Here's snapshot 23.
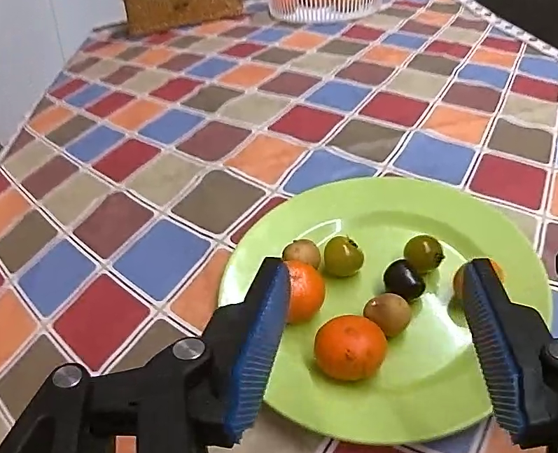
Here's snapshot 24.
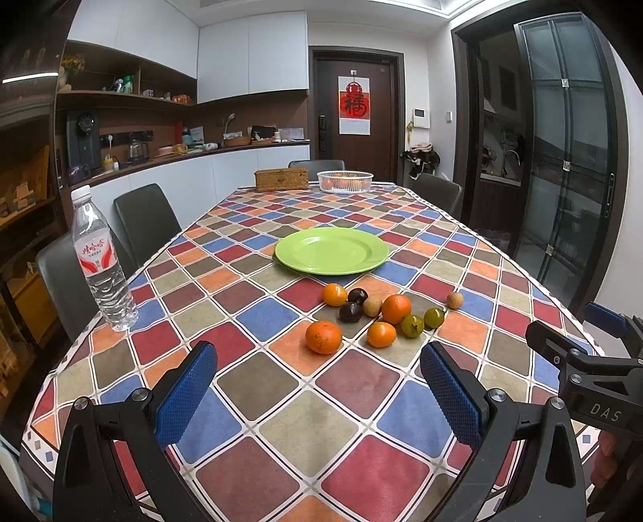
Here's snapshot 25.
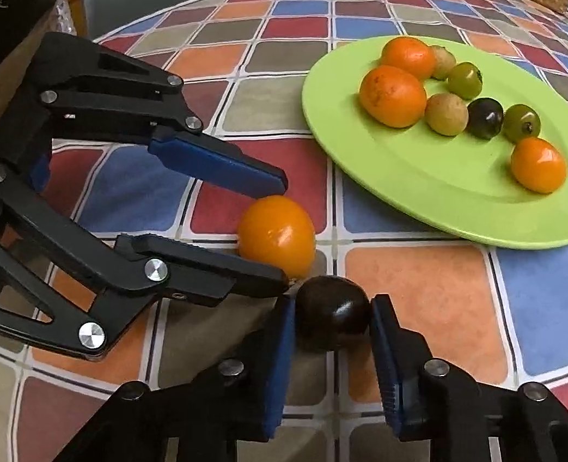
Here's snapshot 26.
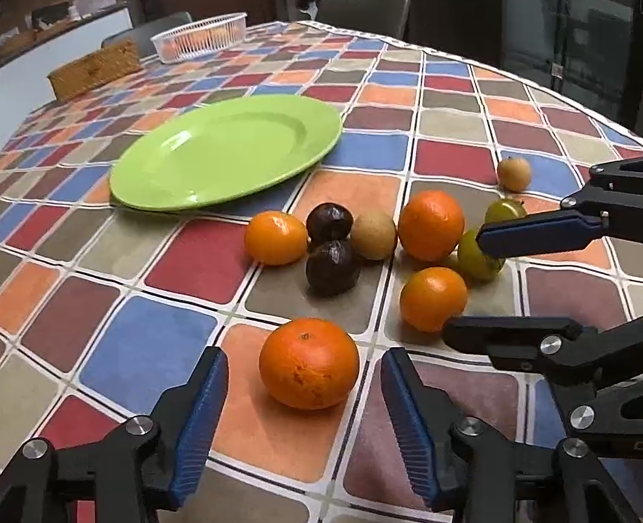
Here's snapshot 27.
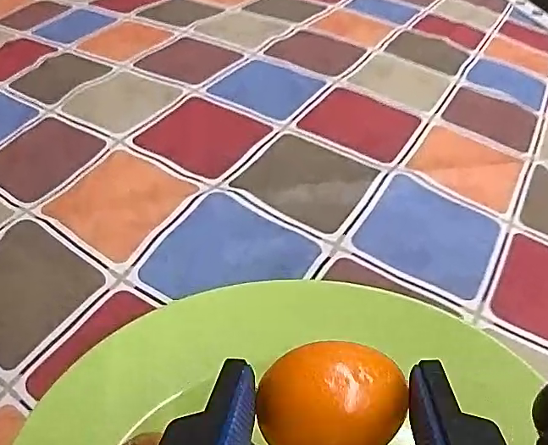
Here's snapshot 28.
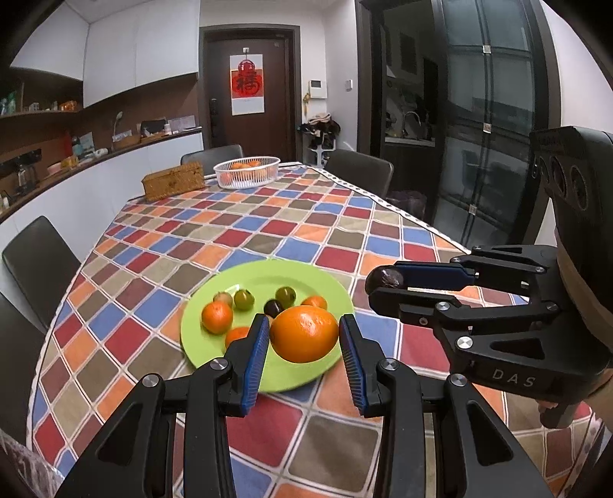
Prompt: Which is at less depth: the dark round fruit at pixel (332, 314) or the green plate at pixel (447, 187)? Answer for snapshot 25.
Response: The dark round fruit

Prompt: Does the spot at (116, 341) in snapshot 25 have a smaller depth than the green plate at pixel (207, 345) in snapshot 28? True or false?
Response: True

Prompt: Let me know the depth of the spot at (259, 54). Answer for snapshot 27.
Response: 40.8 cm

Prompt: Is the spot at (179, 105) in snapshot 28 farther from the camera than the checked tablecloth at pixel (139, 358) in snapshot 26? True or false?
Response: True

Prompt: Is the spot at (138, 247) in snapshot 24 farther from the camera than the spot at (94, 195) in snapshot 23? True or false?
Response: True

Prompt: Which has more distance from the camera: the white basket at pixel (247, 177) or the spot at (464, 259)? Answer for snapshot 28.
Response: The white basket at pixel (247, 177)

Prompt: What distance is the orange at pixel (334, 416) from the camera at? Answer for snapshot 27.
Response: 10.7 cm

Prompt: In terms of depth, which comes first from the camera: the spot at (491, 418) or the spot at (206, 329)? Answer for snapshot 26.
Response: The spot at (491, 418)

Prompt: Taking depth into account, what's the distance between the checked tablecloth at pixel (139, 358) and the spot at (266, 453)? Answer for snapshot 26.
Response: 8.9 cm

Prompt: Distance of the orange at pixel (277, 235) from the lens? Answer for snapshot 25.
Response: 12.6 cm

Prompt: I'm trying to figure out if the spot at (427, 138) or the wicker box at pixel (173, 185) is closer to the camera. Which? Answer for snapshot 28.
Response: The wicker box at pixel (173, 185)

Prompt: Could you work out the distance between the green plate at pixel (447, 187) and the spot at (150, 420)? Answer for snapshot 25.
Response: 16.0 cm

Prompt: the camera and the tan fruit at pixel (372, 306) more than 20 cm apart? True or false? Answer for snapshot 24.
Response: True

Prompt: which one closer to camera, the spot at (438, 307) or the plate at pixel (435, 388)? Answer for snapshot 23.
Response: The plate at pixel (435, 388)

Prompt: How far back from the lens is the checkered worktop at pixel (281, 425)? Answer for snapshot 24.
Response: 19.2 cm

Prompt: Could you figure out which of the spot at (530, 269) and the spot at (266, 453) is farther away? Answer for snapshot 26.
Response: The spot at (530, 269)

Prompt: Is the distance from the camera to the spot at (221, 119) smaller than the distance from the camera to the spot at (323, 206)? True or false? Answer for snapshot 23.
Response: False

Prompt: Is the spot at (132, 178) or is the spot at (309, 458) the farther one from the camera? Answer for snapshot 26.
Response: The spot at (132, 178)

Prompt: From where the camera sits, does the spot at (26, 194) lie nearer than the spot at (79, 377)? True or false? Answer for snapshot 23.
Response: False

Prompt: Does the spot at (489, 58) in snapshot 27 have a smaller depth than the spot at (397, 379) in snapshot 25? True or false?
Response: False

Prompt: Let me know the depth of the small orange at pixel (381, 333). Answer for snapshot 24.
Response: 26.7 cm

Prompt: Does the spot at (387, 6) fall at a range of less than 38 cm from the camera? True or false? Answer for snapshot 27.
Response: False

